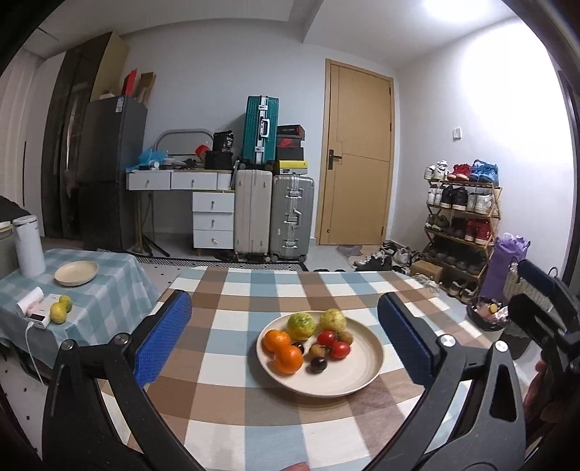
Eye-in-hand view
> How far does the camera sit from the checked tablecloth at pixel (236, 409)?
Around 23.5 centimeters
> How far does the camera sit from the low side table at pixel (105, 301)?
Around 56.3 centimeters
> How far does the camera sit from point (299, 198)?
Around 212.2 centimeters
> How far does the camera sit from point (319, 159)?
Around 267.5 centimeters
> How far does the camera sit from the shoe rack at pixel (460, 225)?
Around 152.7 centimeters
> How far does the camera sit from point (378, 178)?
Around 284.1 centimeters
